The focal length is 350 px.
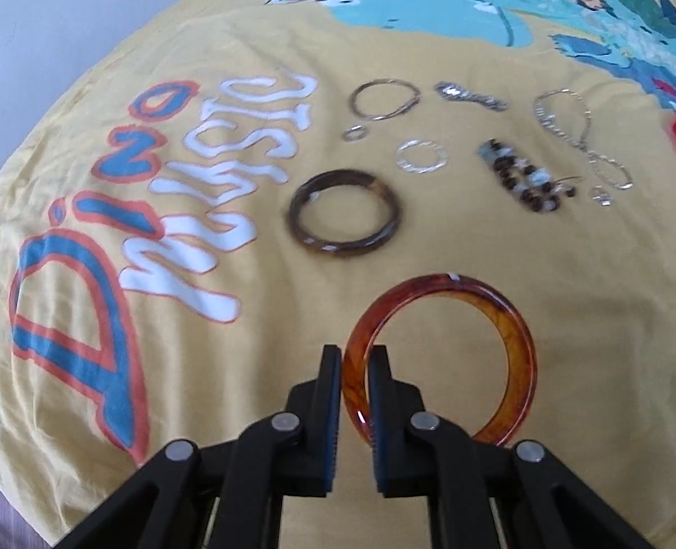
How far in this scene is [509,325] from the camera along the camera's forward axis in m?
0.112

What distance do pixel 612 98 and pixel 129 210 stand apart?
532mm

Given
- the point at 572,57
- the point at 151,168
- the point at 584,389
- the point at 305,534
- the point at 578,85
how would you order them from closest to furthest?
the point at 305,534 < the point at 584,389 < the point at 151,168 < the point at 578,85 < the point at 572,57

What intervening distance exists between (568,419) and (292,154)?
0.267 m

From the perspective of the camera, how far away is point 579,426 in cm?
14.4

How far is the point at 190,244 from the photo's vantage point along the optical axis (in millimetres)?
217

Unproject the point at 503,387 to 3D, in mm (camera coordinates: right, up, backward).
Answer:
(87, -60, -161)

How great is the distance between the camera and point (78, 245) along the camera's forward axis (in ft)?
0.765

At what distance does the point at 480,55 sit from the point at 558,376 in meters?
0.361

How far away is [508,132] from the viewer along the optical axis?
26.1cm

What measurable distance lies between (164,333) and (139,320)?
0.024m

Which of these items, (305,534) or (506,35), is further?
(506,35)

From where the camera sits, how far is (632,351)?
158 millimetres

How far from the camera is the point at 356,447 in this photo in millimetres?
154

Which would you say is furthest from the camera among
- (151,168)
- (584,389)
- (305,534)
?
(151,168)

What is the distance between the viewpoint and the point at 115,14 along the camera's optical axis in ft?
3.368

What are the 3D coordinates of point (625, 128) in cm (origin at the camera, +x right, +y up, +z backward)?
(31.6, 16.1, -25.7)

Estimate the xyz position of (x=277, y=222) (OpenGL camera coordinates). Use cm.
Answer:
(-4.0, 3.4, -22.5)

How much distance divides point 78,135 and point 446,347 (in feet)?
1.642

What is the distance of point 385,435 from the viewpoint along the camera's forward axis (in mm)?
74

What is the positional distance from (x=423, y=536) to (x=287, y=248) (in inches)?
7.15

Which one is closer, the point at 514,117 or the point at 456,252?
the point at 456,252

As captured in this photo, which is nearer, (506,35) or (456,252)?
(456,252)
